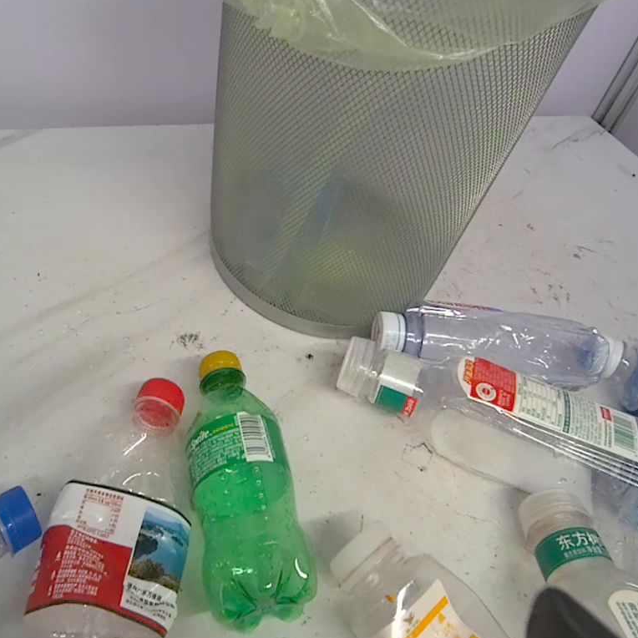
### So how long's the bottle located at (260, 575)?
15.9 centimetres.

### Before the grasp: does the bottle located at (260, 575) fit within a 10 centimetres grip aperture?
Yes.

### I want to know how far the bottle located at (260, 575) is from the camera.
29.0 centimetres.

